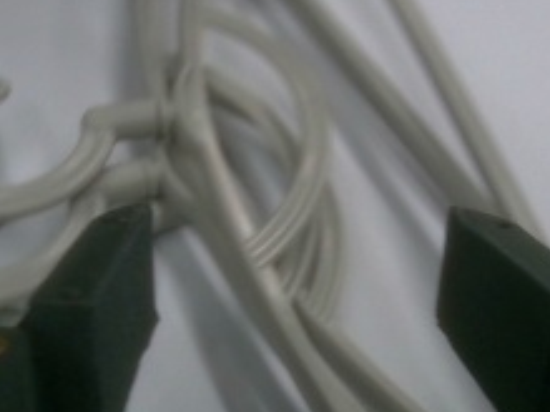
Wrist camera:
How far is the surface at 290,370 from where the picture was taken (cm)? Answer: 17.0 centimetres.
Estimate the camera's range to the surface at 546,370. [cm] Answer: 7.4 centimetres.
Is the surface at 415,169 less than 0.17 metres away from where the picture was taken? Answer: Nope.
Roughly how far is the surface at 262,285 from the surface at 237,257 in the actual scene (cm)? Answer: 1.2 centimetres.
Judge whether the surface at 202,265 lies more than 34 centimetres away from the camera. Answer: Nope.
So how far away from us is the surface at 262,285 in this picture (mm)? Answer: 173 millimetres.
